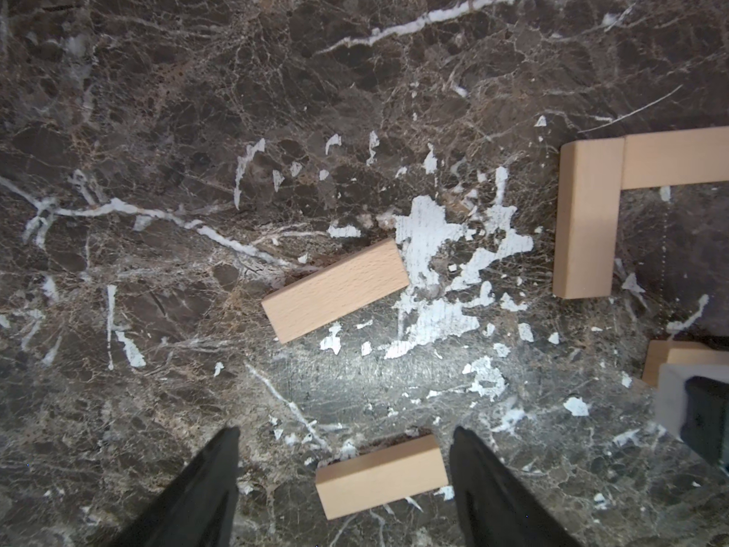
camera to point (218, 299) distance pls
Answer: 7.7 inches
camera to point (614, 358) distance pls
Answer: 9.0 inches
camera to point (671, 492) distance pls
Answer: 10.0 inches
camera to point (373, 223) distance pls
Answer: 7.8 inches
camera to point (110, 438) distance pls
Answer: 8.1 inches
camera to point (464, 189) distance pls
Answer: 7.8 inches
